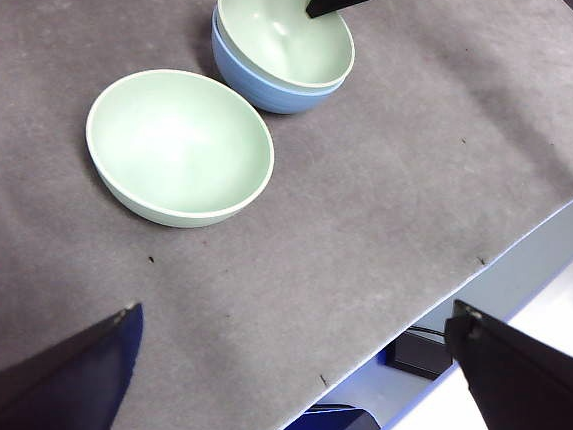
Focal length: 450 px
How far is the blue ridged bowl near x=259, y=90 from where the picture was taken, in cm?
40.6 cm or so.
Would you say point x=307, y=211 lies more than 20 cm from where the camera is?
yes
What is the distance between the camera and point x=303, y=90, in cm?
Looks like 40.3 cm.
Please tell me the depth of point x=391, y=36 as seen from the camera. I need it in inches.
Around 24.2 in.
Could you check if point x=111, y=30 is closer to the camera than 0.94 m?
yes
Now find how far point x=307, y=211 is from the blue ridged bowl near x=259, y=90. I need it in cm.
Estimated: 11.6 cm.
